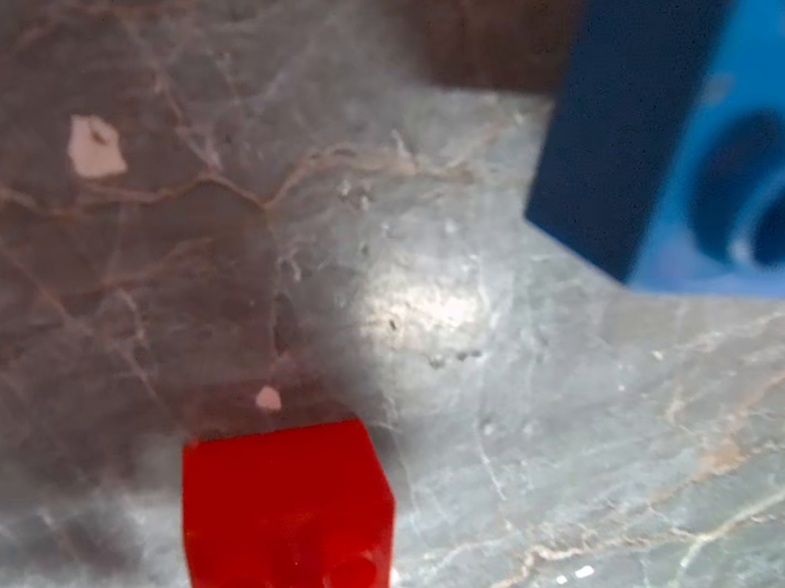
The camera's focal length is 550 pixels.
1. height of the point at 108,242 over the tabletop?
Its height is 0.0 centimeters.
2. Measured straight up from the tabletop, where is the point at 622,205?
Its height is 3.4 centimeters.
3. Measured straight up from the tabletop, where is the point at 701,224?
Its height is 3.9 centimeters.
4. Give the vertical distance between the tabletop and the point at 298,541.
Its height is 2.0 centimeters.
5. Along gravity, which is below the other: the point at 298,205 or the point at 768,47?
It's the point at 298,205.
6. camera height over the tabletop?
It's 7.5 centimeters up.
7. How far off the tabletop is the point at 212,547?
Its height is 1.9 centimeters.
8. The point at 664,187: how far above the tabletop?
It's 3.8 centimeters up.
